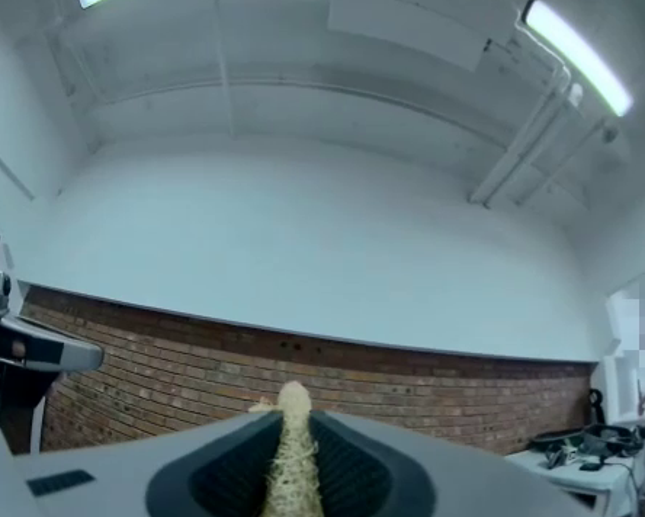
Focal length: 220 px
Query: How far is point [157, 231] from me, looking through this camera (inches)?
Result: 47.1 in
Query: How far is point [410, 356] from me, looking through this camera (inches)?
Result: 45.9 in
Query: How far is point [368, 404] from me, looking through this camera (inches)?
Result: 38.9 in
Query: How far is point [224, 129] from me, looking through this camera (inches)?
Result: 71.3 in
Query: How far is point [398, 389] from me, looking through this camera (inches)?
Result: 41.5 in
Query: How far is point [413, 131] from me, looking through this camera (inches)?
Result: 70.2 in
